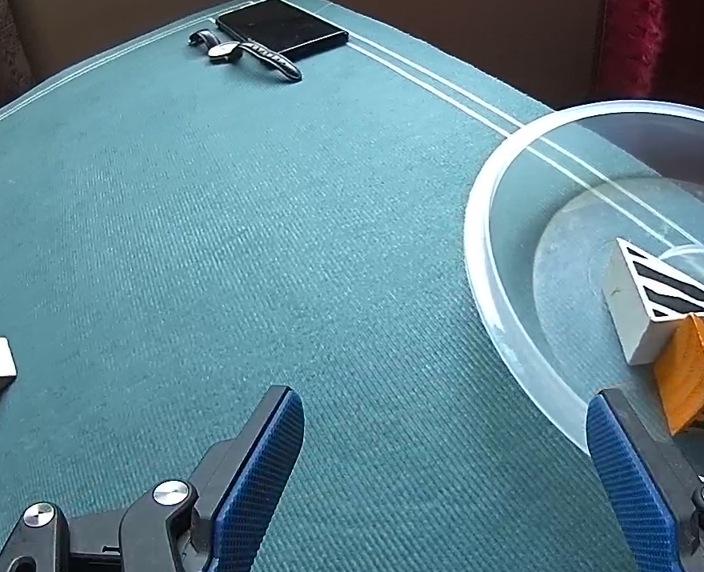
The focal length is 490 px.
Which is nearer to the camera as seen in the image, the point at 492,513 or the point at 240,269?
the point at 492,513

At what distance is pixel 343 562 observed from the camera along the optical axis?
140 mm

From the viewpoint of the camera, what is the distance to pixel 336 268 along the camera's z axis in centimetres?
22.0

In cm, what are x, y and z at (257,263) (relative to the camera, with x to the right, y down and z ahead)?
(-4.5, -1.0, 22.8)

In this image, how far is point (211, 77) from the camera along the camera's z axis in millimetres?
374

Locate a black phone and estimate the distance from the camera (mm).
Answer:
(281, 30), 398 mm

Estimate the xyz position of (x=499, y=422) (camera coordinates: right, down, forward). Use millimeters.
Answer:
(50, 49, 163)

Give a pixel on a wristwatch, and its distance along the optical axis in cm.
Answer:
(246, 52), 36.1 cm

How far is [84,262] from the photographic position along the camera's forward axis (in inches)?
9.77

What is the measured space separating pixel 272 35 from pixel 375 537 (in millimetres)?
398

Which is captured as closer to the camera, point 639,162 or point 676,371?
point 676,371

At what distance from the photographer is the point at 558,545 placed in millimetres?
131

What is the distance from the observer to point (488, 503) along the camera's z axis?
0.145 meters

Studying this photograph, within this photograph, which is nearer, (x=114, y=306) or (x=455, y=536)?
(x=455, y=536)

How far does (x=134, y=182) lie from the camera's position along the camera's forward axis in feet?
0.951

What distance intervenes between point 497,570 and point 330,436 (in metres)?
0.073

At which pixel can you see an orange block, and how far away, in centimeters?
[702,385], 12.4 centimeters

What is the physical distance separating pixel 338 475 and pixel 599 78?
63.5 centimetres

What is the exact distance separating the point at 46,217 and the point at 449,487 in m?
0.294

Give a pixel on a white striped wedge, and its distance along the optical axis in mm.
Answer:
(661, 302), 147 mm

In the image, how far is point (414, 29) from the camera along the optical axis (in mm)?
674

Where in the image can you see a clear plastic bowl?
[601, 125]
